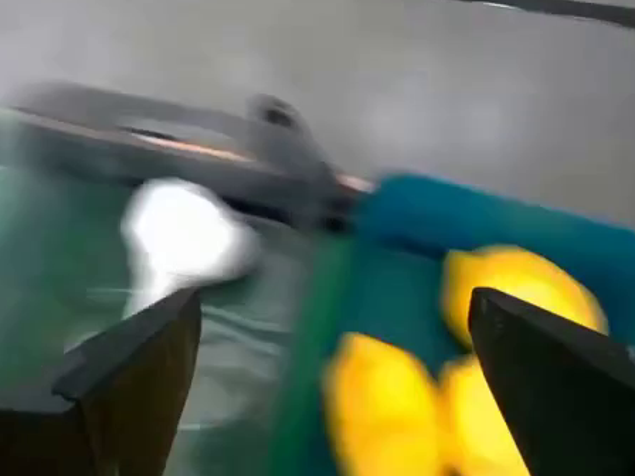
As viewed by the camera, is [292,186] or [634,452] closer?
[634,452]

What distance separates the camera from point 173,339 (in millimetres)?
88

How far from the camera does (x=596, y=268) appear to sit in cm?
22.3

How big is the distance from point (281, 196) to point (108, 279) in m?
0.112

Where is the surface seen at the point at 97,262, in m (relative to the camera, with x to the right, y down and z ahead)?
(-0.129, 0.015, 0.260)

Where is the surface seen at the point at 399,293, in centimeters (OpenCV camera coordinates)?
(4.4, 3.1, 25.4)

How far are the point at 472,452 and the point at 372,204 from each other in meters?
0.116

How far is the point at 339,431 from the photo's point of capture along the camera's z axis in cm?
19.2

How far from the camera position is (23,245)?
24.9 cm

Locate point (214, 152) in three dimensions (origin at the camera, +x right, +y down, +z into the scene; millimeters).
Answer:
(-53, -44, 231)

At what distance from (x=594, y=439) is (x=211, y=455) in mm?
197

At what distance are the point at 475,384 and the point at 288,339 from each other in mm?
94

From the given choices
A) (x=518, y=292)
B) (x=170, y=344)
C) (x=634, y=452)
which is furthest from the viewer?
(x=518, y=292)

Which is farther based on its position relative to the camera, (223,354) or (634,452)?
(223,354)

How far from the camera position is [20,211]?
243 millimetres

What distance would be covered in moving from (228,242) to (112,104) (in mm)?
90

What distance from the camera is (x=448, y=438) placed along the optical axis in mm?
198

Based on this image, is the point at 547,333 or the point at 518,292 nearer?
the point at 547,333

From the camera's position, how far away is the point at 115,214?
0.268 metres

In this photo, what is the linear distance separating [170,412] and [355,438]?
0.120 m

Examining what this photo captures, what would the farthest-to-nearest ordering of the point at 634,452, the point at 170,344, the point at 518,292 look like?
the point at 518,292
the point at 170,344
the point at 634,452

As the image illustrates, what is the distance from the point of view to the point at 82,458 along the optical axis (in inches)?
2.39

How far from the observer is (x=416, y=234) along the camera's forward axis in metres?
0.245
